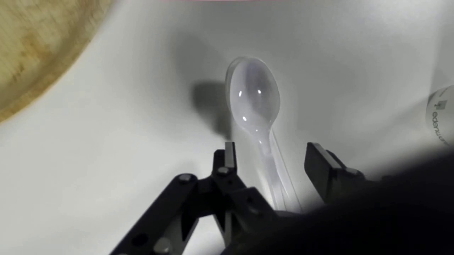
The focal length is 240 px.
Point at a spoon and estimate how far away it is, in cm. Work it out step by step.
Location: (253, 92)
Edges: (245, 57), (271, 193)
Span in the image = √((271 − 245)² + (193 − 57)²) = 138 px
True span ≈ 10.9 cm
Distance from the camera = focal length × true span / span in the image = 240 × 10.9 / 138 = 19.0 cm
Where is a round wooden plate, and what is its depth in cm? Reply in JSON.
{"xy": [48, 27], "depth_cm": 15.6}
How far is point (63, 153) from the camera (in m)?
0.169
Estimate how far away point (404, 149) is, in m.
0.215
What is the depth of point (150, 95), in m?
0.177
